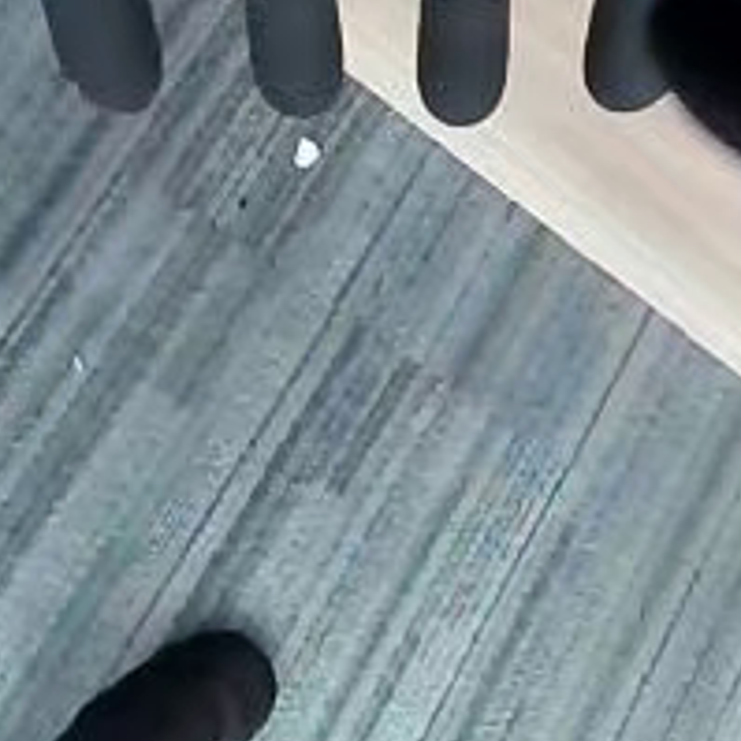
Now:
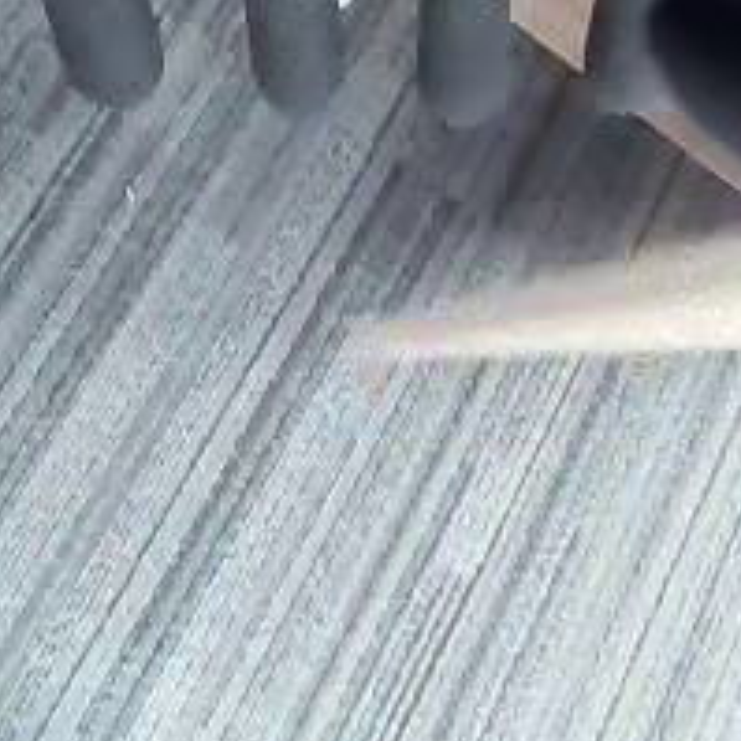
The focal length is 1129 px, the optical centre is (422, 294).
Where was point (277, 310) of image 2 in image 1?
[225, 483]
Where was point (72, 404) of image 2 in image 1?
[7, 584]
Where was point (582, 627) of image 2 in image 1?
out of view
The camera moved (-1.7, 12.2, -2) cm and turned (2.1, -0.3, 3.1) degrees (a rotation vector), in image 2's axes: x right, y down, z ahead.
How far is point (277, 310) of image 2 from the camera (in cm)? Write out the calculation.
Match in image 1: (225, 483)
Lens distortion: small
With the camera's turn undone = (225, 483) rotated by (-2.1, 0.3, -3.1) degrees = (241, 536)
Parallax in y = 536 - 310 = 226 px
Pixels from centre = 536 - 294 = 242 px
Depth = (focal length × move down - pixels from centre × move ahead) / parallax = (1129 × 12.2 - 242 × (-2)) / 226 = (13773.8 - (-484)) / 226 = 14257.8 / 226 = 63.1 cm
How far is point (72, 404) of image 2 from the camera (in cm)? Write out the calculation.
Match in image 1: (7, 584)
Lens distortion: small
With the camera's turn undone = (7, 584) rotated by (-2.1, 0.3, -3.1) degrees = (27, 650)
Parallax in y = 650 - 404 = 246 px
Pixels from centre = 650 - 294 = 356 px
Depth = (focal length × move down - pixels from centre × move ahead) / parallax = (1129 × 12.2 - 356 × (-2)) / 246 = (13773.8 - (-712)) / 246 = 14485.8 / 246 = 58.9 cm
